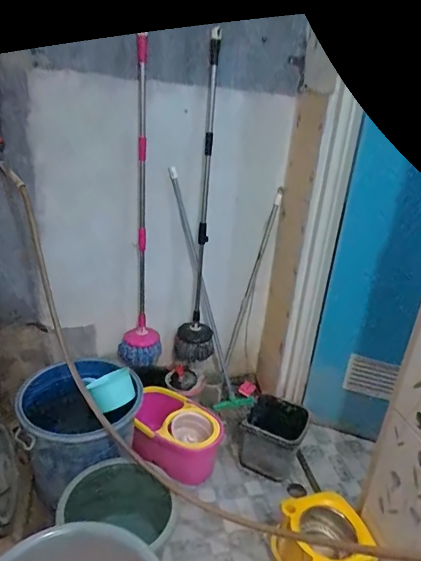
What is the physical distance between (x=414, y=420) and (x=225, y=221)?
1.141 meters

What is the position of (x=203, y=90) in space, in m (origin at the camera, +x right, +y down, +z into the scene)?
(-0.027, -0.756, 1.678)

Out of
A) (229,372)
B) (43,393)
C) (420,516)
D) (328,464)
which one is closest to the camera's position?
(420,516)

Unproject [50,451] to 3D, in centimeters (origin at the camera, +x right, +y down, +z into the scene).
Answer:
(-52.2, 55.6, 137.4)

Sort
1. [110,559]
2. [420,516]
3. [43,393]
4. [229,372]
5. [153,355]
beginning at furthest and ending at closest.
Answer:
[229,372], [153,355], [43,393], [420,516], [110,559]

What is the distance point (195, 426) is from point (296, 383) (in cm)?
54.8

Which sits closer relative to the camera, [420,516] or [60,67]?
[420,516]

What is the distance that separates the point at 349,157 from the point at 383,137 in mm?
130

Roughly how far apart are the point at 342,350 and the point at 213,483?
2.566ft

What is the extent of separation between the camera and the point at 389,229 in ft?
5.458

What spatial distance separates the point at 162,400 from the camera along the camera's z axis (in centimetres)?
185.0

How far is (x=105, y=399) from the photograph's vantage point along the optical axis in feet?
5.167

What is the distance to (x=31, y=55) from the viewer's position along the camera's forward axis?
165.9 centimetres

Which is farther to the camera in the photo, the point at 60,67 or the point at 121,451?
the point at 60,67

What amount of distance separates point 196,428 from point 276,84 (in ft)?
4.724

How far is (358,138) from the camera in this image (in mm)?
1506

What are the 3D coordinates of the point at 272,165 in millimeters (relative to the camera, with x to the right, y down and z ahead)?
(273, -511, 1869)

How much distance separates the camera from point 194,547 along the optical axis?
1.440 metres

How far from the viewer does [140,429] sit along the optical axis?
5.324ft

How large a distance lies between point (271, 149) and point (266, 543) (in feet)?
5.035

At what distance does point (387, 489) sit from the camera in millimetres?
1211

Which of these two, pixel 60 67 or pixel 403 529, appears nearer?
pixel 403 529

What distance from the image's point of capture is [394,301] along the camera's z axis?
174.1 cm
